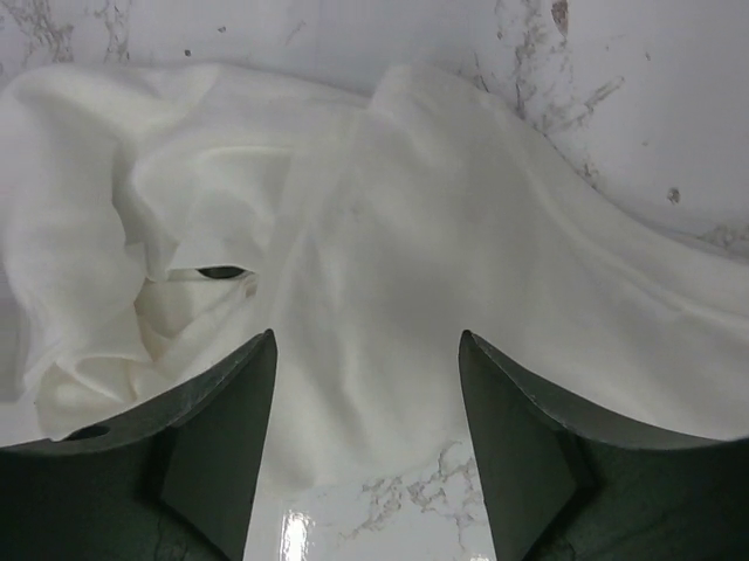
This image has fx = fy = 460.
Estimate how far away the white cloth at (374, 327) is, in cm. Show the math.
Physical size ≈ 16.7 cm
Endpoints: (374, 95), (374, 475)
Apparent size = 475 - 95 = 380 px
Depth = focal length × physical size / apparent size = 460 × 16.7 / 380 = 20.2 cm
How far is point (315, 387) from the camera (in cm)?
19.0
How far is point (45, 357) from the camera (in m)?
0.210
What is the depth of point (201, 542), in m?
0.086
